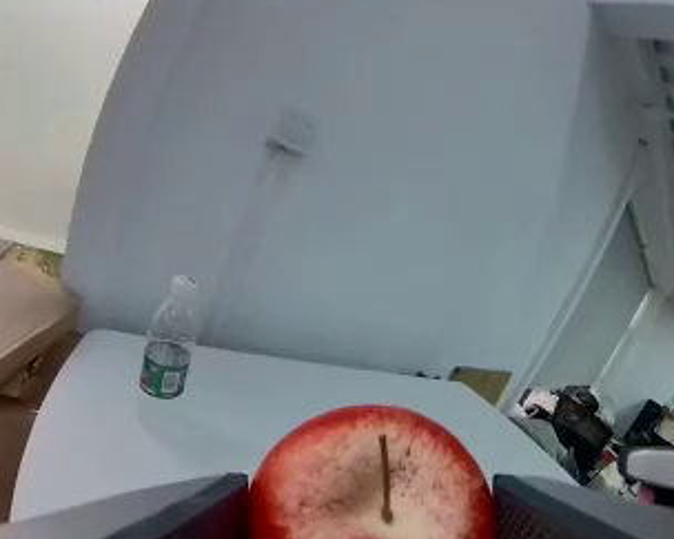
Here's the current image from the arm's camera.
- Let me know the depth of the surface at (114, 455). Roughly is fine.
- ~35 centimeters.
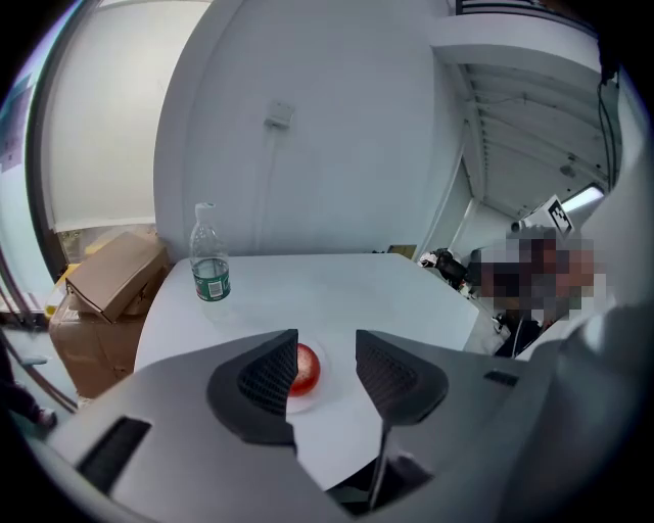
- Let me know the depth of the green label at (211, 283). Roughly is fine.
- ~22 centimeters.
